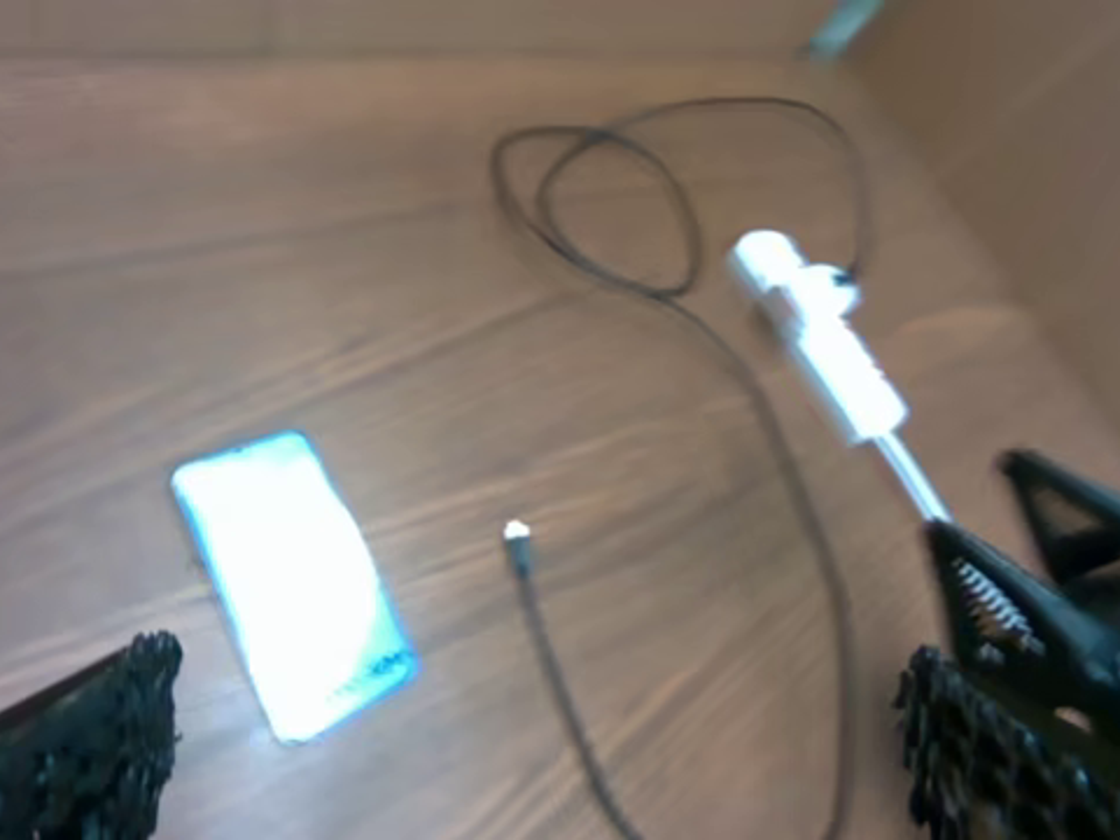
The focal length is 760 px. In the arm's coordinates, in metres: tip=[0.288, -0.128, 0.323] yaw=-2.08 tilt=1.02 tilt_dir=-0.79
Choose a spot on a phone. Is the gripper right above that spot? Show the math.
Phone: at (323, 642)
Going straight down, the gripper lands at: (264, 798)
Error right in the picture ≈ 0.016 m
Error up in the picture ≈ 0.074 m
Picture right, in the arm's axes = (cos(yaw), sin(yaw)) = (cos(-2.08), sin(-2.08)) = (-0.487, -0.873)
Picture up, in the arm's axes = (-sin(yaw), cos(yaw)) = (0.873, -0.487)
Move = error right · picture right + error up · picture up = 0.016 · (-0.487, -0.873) + 0.074 · (0.873, -0.487) = (0.057, -0.050) m
Goal = tip + move = (0.288, -0.128) + (0.057, -0.050) = (0.345, -0.178) m
Length of the move = √(0.057² + (-0.050)²) = 0.076 m
Lined up (within 0.02 m)? 0.076 ≥ 0.02, so no
